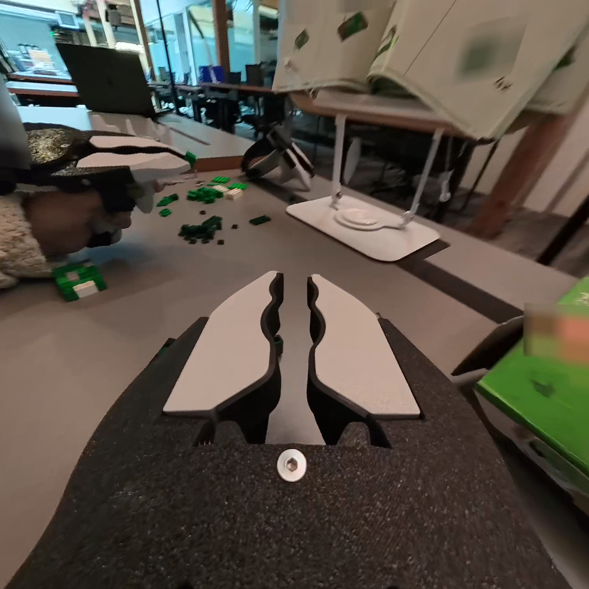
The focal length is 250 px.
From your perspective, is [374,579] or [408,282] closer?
[374,579]

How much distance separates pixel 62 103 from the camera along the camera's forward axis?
1995 mm

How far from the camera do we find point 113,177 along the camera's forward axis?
220 millimetres

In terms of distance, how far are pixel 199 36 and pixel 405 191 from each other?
530.2 centimetres

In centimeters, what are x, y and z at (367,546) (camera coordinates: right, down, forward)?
(1.2, 4.1, 4.0)

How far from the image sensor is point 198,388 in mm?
68

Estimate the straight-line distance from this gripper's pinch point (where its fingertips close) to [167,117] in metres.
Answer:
1.49

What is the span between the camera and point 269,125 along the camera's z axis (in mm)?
504

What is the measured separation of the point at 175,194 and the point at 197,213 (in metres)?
0.08

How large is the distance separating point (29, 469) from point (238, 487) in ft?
0.56

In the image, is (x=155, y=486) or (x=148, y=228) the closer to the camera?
(x=155, y=486)

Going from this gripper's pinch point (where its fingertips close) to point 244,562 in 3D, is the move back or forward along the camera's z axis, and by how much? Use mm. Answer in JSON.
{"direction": "back", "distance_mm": 105}

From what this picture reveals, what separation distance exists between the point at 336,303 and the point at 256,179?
56.3 centimetres

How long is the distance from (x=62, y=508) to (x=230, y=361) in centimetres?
4.3

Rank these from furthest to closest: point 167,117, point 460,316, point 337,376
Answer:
point 167,117 → point 460,316 → point 337,376

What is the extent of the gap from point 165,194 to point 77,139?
243 mm

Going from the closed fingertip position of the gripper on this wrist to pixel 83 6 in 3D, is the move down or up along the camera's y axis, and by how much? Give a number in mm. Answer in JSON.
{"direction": "up", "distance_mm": 5022}

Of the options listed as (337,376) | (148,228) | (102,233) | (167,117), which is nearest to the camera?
(337,376)

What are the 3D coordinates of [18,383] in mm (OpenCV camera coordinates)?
(-190, 62, 170)

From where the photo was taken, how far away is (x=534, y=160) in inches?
65.56

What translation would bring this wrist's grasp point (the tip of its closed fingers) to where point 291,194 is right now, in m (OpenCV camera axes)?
(-0.006, -0.197, 0.371)

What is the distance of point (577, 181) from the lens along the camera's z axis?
243.2 cm

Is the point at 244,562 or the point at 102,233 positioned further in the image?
the point at 102,233

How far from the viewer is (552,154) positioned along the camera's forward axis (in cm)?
232.8

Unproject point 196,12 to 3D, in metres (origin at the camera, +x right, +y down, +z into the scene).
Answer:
(-1.790, -5.175, 4.528)

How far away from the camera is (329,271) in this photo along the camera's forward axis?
12.03 inches

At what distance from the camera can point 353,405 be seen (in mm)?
64
